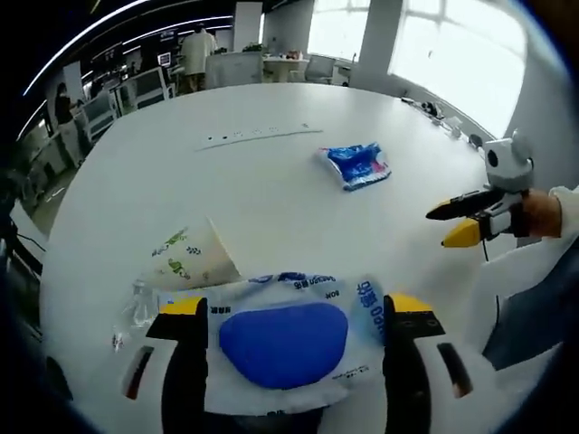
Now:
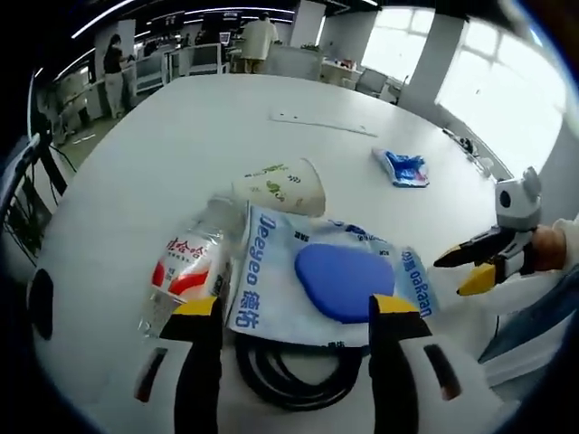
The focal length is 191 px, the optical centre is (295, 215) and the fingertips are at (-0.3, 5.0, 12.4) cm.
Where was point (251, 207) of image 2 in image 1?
[158, 296]
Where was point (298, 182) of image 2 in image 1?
[198, 253]
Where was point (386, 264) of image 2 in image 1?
[335, 309]
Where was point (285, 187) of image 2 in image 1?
[187, 263]
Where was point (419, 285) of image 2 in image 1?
[381, 324]
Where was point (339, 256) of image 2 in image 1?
[270, 319]
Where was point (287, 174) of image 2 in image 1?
[186, 246]
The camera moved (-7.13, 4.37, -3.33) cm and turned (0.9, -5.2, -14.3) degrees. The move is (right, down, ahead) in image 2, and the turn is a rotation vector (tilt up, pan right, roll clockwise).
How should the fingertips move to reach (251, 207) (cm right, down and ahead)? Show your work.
In image 1: (158, 296)
Lens distortion: too large to triangulate
Depth ≈ 14.8 cm
Right of the camera = (x - centre x) * depth / focal length = (251 - 295) * 14.8 / 191 = -3.4 cm
Down from the camera = (y - centre y) * depth / focal length = (207 - 215) * 14.8 / 191 = -0.6 cm
From the fingertips = (right, down, depth) - fingertips = (-3.4, -0.6, 14.8) - (-0.3, 5.0, 12.4) = (-3.1, -5.6, 2.4) cm
Would the fingertips close on that exact spot? no
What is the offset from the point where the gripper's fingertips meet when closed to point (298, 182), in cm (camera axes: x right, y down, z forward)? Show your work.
In image 1: (198, 253)
Lens distortion: too large to triangulate
Depth ≈ 17.4 cm
Right of the camera = (x - centre x) * depth / focal length = (298 - 295) * 17.4 / 191 = 0.3 cm
Down from the camera = (y - centre y) * depth / focal length = (182 - 215) * 17.4 / 191 = -3.0 cm
From the fingertips = (right, down, depth) - fingertips = (0.3, -3.0, 17.4) - (-0.3, 5.0, 12.4) = (0.6, -8.0, 5.0) cm
Would the fingertips close on that exact spot? no
